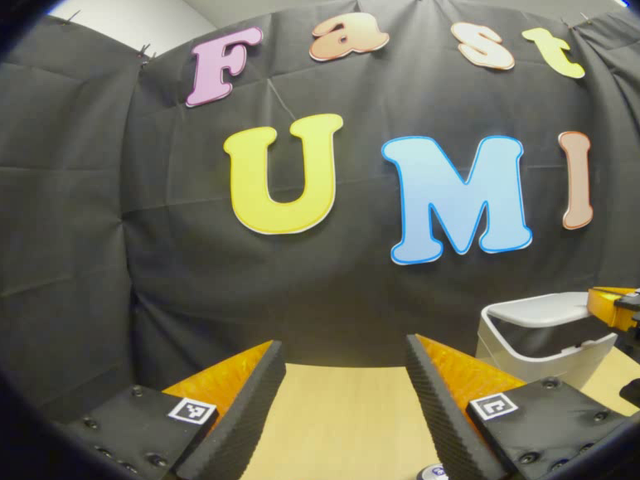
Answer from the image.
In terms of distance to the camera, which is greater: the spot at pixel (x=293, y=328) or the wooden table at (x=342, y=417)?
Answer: The spot at pixel (x=293, y=328).
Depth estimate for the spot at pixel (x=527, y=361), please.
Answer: 238mm.
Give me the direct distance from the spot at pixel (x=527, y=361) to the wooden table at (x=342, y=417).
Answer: 455mm.
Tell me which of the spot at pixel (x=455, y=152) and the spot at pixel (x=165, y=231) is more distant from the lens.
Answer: The spot at pixel (x=165, y=231).
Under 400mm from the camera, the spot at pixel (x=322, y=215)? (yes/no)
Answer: No.
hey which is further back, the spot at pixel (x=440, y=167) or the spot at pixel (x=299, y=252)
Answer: The spot at pixel (x=299, y=252).
